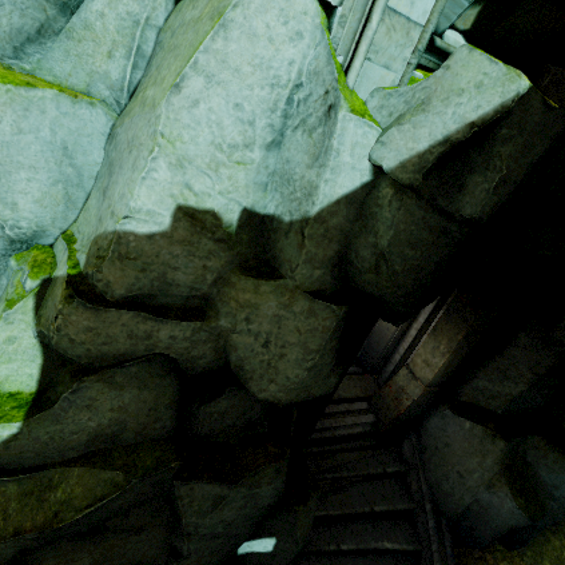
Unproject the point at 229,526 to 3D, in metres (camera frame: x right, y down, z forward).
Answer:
(-0.65, 3.08, 5.40)

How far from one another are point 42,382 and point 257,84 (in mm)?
3508

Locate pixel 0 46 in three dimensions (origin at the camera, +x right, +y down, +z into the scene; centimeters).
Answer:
(-248, -210, 406)

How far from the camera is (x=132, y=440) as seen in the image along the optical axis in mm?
4649

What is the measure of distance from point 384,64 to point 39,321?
3944mm

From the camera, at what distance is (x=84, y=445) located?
4460 millimetres

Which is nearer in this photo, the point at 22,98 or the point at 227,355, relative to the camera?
the point at 22,98

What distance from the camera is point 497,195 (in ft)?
11.1

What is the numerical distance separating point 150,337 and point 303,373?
5.43 feet

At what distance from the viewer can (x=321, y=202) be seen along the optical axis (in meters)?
3.89

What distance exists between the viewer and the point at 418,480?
8385 millimetres

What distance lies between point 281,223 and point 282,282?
58 centimetres

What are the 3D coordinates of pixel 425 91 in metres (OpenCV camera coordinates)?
(1.18, -1.56, 3.44)

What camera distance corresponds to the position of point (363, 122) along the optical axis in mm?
3623

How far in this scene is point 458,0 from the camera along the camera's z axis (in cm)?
372

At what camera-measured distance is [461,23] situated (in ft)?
13.4

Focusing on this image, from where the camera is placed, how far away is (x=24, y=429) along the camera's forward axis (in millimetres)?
4198

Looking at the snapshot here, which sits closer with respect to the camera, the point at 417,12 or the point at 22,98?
the point at 417,12

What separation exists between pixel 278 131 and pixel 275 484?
409 centimetres

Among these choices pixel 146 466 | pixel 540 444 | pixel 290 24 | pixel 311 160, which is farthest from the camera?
pixel 540 444

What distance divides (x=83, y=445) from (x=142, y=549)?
1.73 m

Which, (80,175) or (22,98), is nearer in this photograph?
(22,98)

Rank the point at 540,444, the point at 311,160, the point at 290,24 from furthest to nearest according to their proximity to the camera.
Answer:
the point at 540,444
the point at 311,160
the point at 290,24
